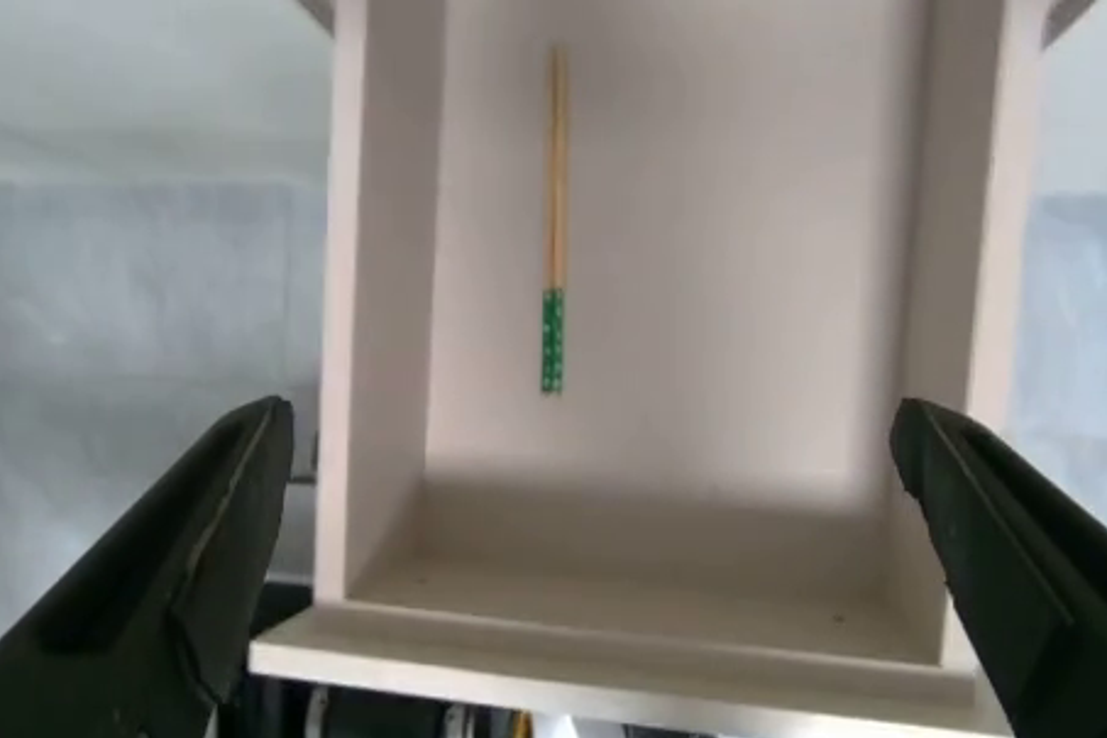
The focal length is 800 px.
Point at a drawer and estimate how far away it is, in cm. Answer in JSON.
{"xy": [626, 548], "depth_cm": 57.4}
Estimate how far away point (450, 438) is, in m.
0.59
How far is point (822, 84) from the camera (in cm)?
51.4
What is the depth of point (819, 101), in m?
0.52
